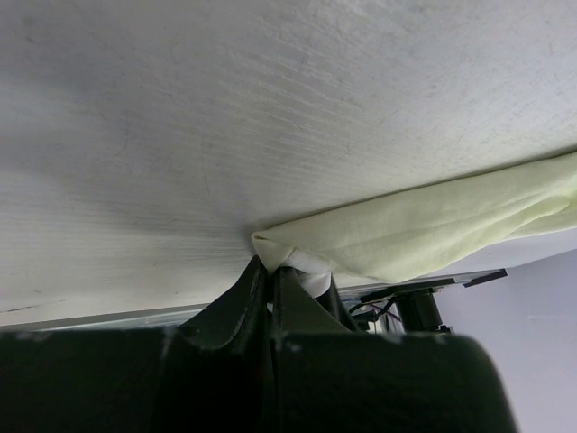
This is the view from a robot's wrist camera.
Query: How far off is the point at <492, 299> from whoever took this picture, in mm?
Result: 769 millimetres
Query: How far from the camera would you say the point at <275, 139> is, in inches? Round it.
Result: 3 inches
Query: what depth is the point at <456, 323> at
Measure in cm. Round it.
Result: 82 centimetres
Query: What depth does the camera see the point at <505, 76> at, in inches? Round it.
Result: 3 inches
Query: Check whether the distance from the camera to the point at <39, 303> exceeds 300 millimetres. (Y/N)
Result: N
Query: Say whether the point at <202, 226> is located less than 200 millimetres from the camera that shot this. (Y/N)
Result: Y
